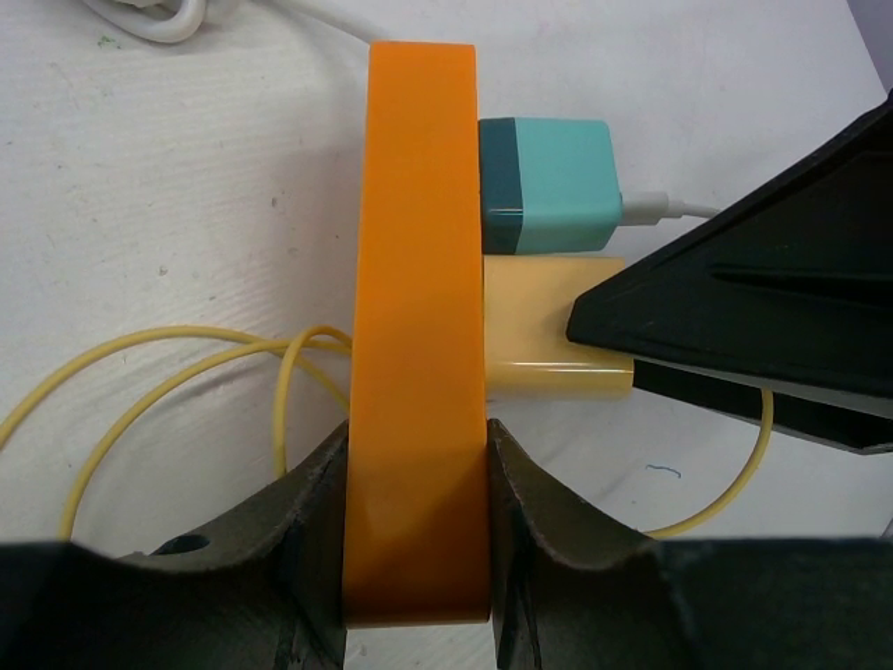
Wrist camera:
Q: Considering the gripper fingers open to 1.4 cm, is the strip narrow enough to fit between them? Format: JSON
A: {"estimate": false}
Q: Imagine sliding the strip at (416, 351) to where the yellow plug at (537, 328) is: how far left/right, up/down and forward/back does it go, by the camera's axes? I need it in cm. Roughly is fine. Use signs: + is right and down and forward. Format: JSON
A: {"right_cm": 3, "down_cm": -1, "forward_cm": 3}
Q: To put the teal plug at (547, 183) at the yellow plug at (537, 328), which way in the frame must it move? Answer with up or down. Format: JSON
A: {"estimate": "down"}
